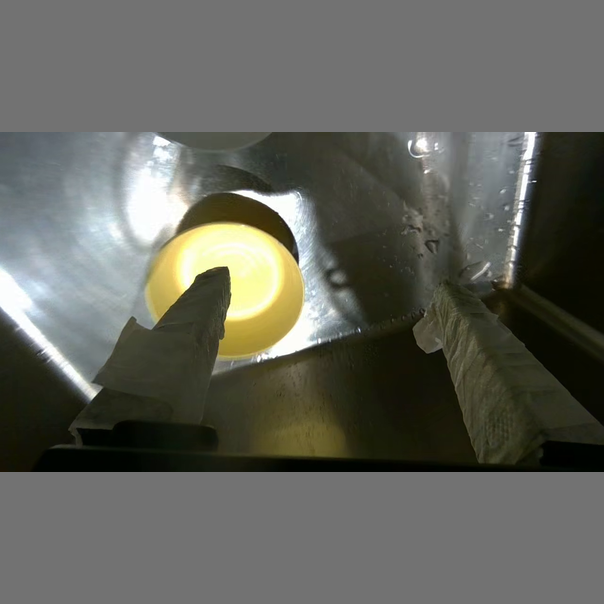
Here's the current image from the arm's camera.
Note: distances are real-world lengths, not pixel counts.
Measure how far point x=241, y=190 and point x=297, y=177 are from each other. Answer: 0.049 m
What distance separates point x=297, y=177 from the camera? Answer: 0.258 m
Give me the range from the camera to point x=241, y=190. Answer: 0.258 m
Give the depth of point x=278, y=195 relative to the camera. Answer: 0.263 m
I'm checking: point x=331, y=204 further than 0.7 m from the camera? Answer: no
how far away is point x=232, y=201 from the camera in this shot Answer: 0.259 m
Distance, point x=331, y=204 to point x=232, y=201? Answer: 0.086 m
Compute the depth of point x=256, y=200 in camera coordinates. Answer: 0.261 m
